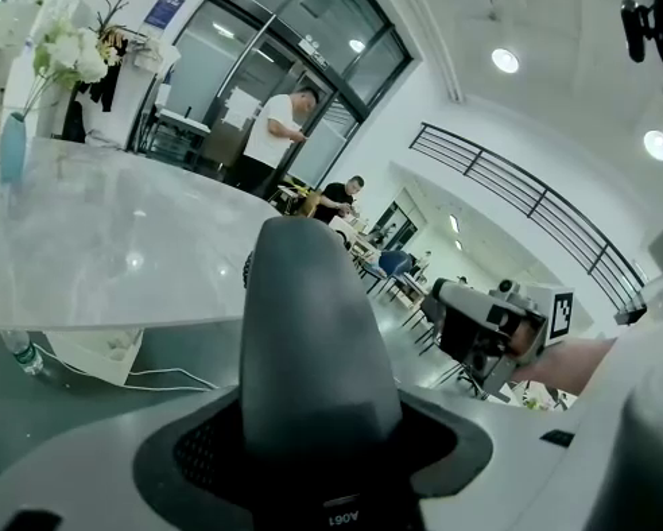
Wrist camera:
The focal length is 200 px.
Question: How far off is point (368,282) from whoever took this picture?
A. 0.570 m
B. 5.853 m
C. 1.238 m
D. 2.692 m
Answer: D

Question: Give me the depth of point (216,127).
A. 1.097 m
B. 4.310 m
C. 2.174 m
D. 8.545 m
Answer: C

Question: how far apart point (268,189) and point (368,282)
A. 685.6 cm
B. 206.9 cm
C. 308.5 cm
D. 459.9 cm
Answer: B

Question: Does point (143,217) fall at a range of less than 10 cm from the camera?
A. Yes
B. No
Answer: B

